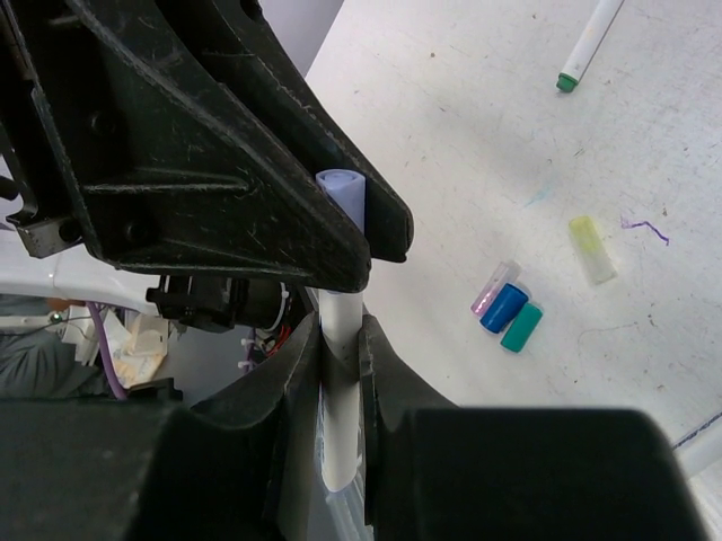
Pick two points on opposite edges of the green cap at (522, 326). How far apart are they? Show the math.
Actual size ≈ 3.1 cm
Edge pixels: (509, 349), (535, 305)
Size in the image = √((535 - 509)² + (349 - 305)²) = 51 px
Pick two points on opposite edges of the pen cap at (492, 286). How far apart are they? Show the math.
Actual size ≈ 4.3 cm
Edge pixels: (472, 310), (515, 262)
Size in the image = √((515 - 472)² + (310 - 262)²) = 64 px
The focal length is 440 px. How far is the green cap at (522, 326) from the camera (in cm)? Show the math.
Distance = focal length · actual size / size in the image = 440 · 3.1 / 51 = 26.7 cm
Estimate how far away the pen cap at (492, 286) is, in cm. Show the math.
Distance = focal length · actual size / size in the image = 440 · 4.3 / 64 = 29.6 cm
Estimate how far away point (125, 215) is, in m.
0.126
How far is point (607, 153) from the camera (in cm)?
25.9
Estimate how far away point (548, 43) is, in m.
0.309
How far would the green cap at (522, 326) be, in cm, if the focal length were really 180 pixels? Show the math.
Distance = focal length · actual size / size in the image = 180 · 3.1 / 51 = 10.9 cm
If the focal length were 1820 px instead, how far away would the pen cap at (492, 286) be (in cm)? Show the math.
Distance = focal length · actual size / size in the image = 1820 · 4.3 / 64 = 122.3 cm
